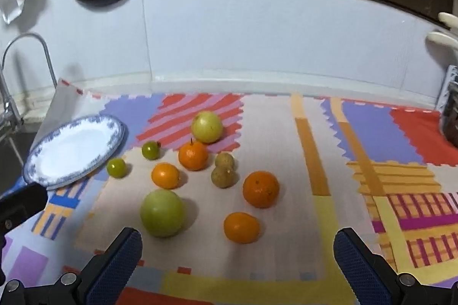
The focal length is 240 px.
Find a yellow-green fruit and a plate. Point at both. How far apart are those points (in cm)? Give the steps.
Yellow-green fruit: pixel (222, 176), depth ≈ 28.0 cm
Plate: pixel (74, 149), depth ≈ 35.8 cm
Offset in the image plane ≈ 28.7 cm
Depth offset = 35.8 − 28.0 = 7.8 cm
Total distance = √(offset in the image plane² + depth offset²) = √(28.7² + 7.8²) = 29.7 cm
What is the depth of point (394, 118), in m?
0.44
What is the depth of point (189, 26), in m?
0.41
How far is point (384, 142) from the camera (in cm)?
37.7
